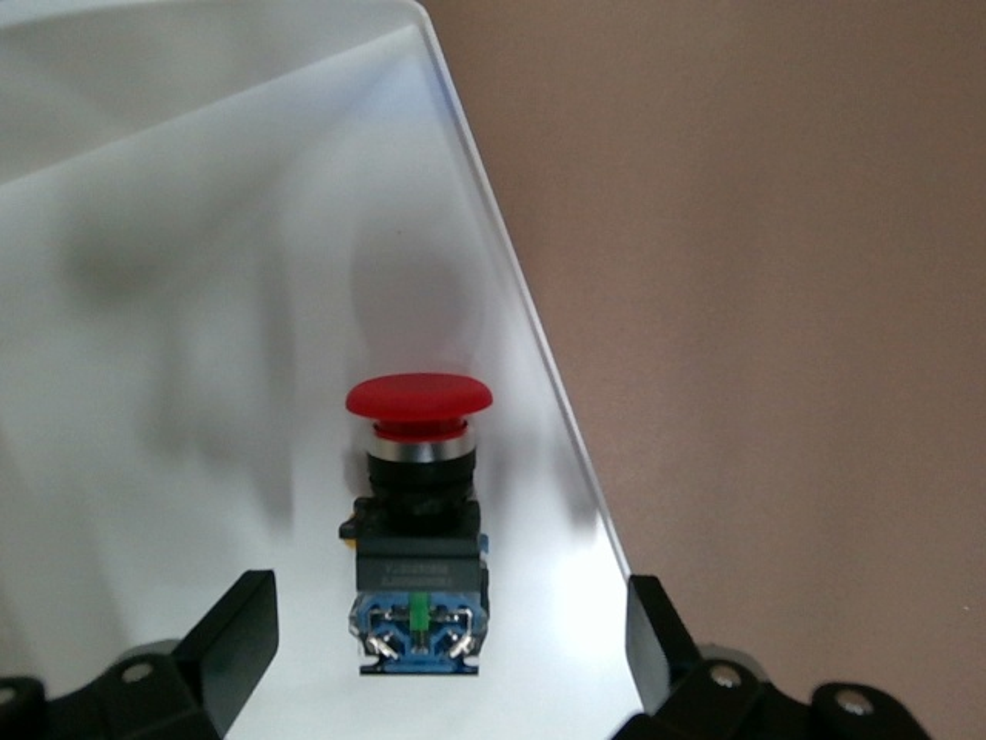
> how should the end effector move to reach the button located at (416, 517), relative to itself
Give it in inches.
Roughly 0.4 inches to the left, 0.8 inches up and 0.1 inches back.
